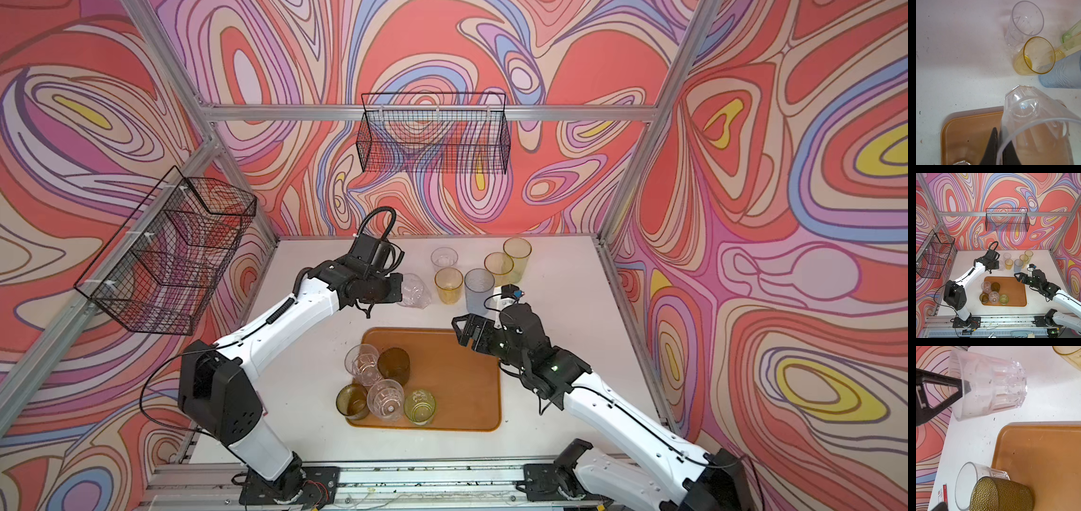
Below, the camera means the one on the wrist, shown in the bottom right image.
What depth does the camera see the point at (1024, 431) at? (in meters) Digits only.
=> 0.394
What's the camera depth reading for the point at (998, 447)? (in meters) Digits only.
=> 0.447
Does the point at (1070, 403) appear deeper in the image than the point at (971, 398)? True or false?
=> true
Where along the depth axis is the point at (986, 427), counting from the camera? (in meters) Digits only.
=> 0.525
